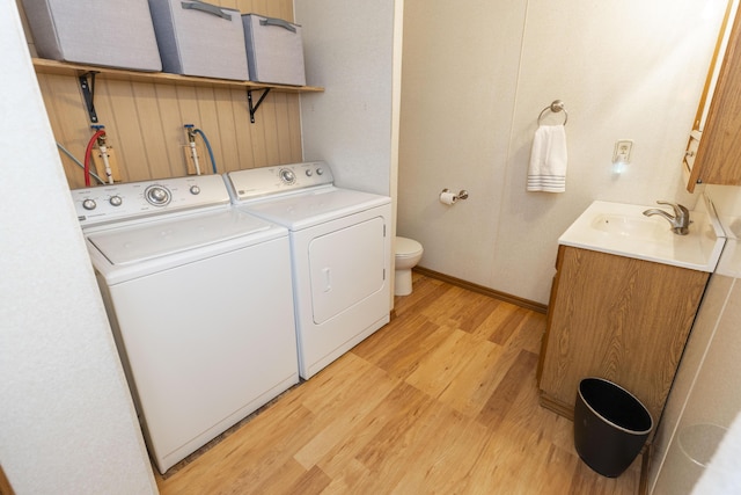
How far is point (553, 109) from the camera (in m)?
2.078
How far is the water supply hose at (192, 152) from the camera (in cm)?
185.6
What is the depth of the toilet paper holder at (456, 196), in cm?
263.9
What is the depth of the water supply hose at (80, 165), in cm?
153.4
